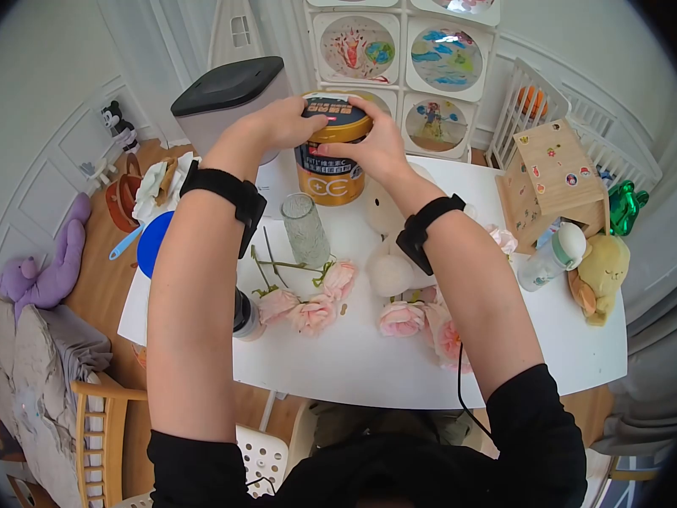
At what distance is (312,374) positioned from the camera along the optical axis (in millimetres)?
407

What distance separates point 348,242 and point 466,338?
336mm

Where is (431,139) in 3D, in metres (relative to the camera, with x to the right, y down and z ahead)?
(0.631, -0.766, 1.551)

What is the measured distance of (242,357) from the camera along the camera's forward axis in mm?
435

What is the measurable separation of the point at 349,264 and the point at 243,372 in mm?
282

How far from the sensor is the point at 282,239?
55.3 centimetres

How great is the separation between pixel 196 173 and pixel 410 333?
0.40 metres

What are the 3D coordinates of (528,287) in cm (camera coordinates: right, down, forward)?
(40.4, 6.9, 44.0)

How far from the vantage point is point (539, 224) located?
411mm

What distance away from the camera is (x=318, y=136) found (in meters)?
0.33

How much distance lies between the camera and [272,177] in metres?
0.47

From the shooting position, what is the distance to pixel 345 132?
0.33 metres

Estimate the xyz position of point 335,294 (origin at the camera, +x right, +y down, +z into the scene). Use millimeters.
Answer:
(-5, 70, 444)

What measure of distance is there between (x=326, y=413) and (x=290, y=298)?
32.7 cm

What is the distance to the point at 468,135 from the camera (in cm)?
137.6

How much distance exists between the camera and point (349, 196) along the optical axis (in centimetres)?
46.6
